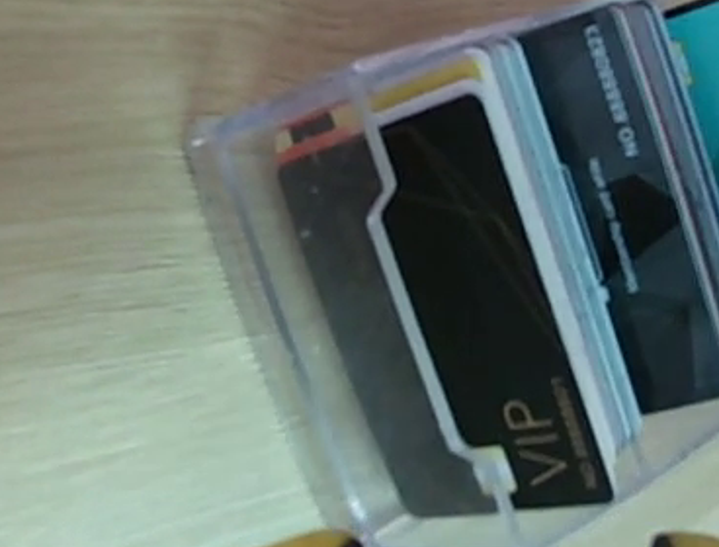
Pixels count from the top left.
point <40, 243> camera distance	16.0 centimeters
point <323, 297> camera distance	18.1 centimeters
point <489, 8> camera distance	22.2 centimeters
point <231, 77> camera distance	18.3 centimeters
